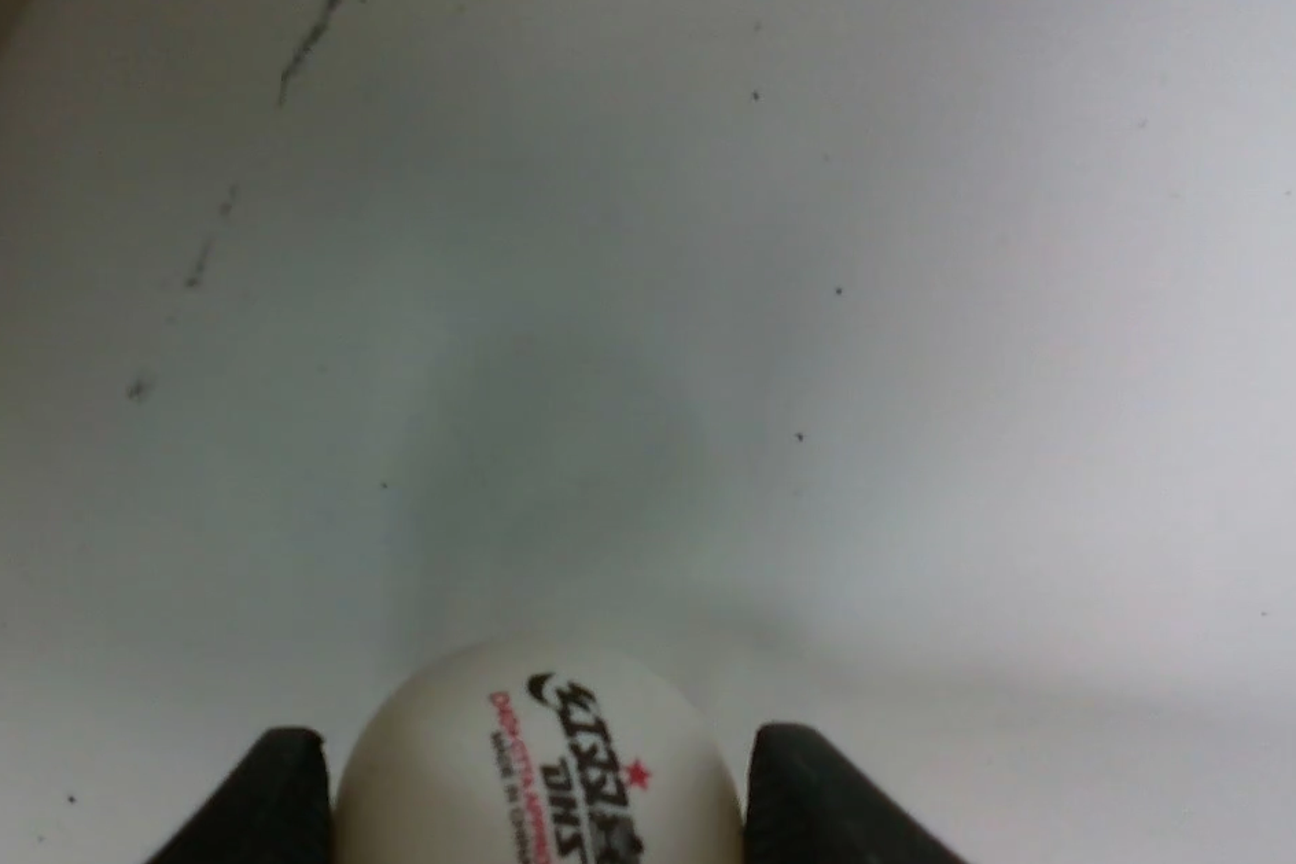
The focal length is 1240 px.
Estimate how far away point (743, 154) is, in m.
0.133
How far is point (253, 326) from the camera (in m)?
0.136
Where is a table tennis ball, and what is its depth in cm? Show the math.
Location: (538, 824)
Opposite edges: (337, 807), (737, 807)
Size in pixels = 737 − 337 = 400 px
Actual size ≈ 3.6 cm
Distance = focal length × actual size ÷ size in pixels = 1240 × 3.6 ÷ 400 = 11.2 cm
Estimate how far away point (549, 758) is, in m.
0.107
